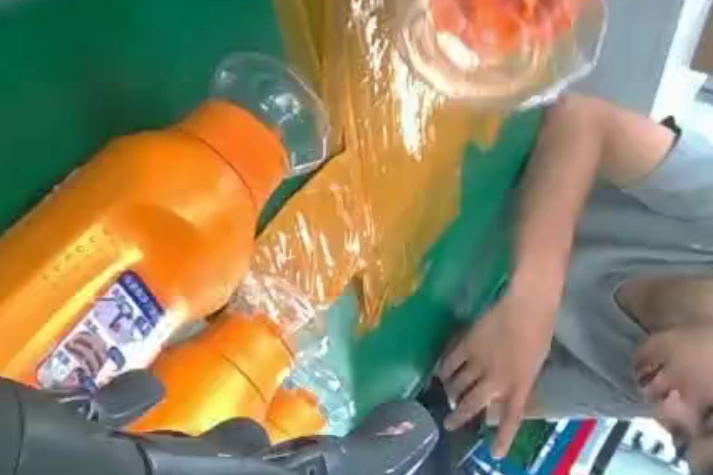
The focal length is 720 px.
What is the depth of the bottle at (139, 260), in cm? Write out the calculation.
Physical size ≈ 6.6 cm
Edges: (72, 176), (187, 320)
Size in the image = √((187 − 72)² + (320 − 176)²) = 184 px
Depth = focal length × physical size ÷ size in the image = 720 × 6.6 ÷ 184 = 25.8 cm
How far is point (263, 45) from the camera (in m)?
0.35
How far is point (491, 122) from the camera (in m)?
0.65
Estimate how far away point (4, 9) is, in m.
0.24
